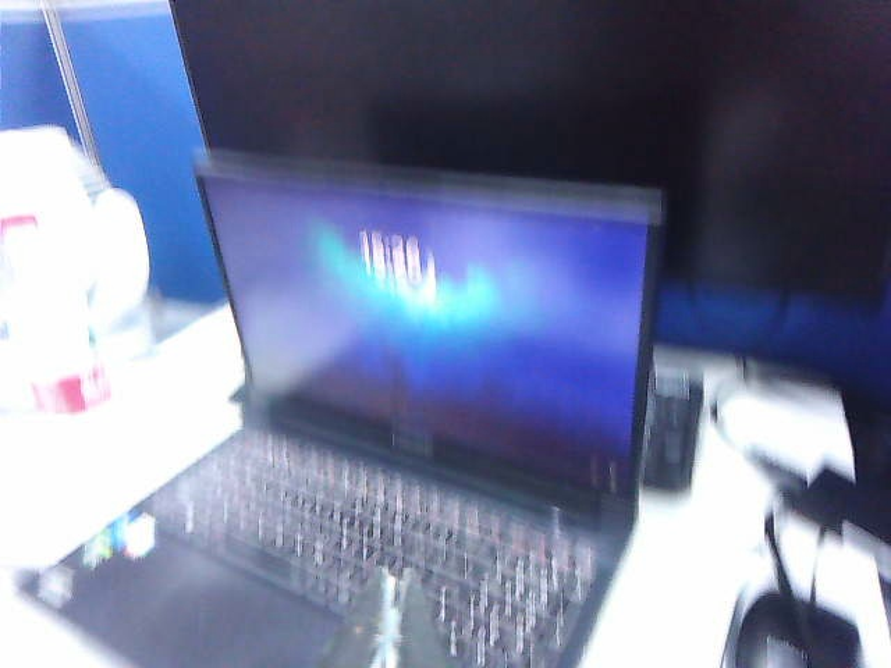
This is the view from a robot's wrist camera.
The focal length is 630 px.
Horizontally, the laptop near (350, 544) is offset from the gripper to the left.
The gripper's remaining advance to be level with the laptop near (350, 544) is 24cm.
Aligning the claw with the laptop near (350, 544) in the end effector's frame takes 7cm left and 28cm down.
